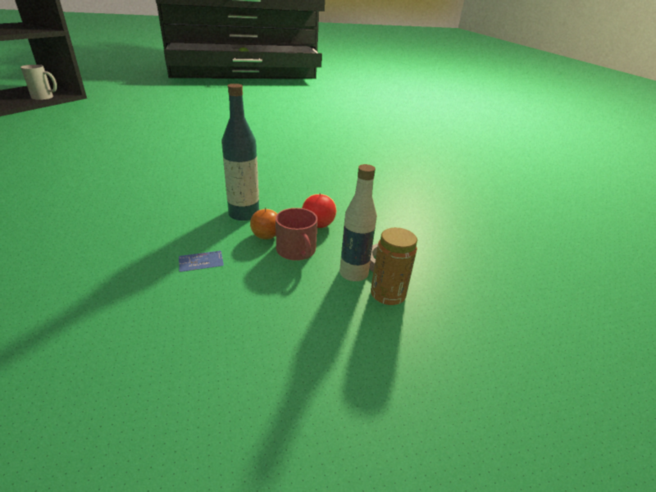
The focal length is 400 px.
what depth is the card at column 200, row 261 at
Use mm. Just the number. -> 814
Q: distance between the bottle at column 359, row 228 and the mug at column 296, row 238 (mm)? Just the number. -> 149
What distance separates point column 507, row 387 from the camera (mm)? Just the number. -> 606
Is it the mug at column 296, row 238 or point column 176, row 316 that's closer to the camera? -> point column 176, row 316
Estimate the camera's range to point column 366, row 127. Use mm. Just the number. -> 1584
Range to the bottle at column 359, row 228 (mm)? Just the number. -> 721
how far away is point column 280, row 201 from the camera in this shot
Use mm. Just the number. -> 1044
How far back from the lens is point column 263, row 156 (mm)? Just the number. -> 1283
